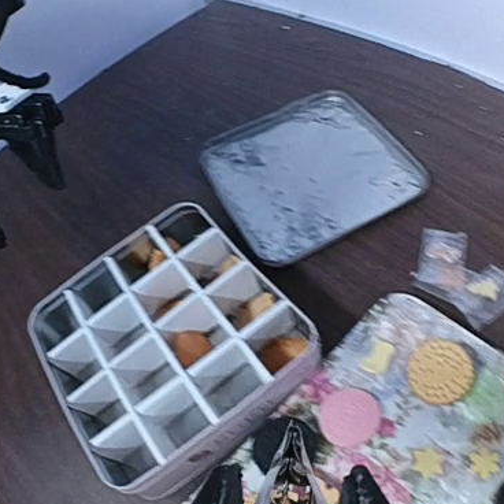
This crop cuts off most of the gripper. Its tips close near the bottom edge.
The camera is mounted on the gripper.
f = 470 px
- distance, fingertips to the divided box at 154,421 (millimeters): 244
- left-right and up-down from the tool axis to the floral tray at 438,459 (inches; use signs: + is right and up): (4.2, -6.7)
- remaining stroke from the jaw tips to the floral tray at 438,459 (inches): 5.4
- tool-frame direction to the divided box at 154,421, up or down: down
